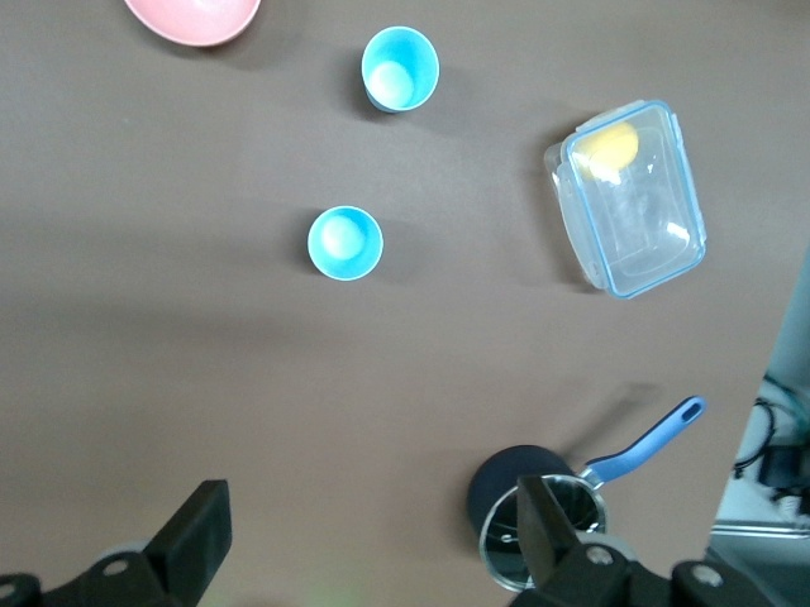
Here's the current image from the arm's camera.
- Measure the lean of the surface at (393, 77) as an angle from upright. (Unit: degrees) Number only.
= 81
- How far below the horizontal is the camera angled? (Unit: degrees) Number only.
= 75
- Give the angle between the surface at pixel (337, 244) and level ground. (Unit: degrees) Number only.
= 6
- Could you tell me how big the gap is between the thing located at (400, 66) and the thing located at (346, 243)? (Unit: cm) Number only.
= 10.2
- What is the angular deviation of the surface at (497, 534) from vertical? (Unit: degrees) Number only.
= 78
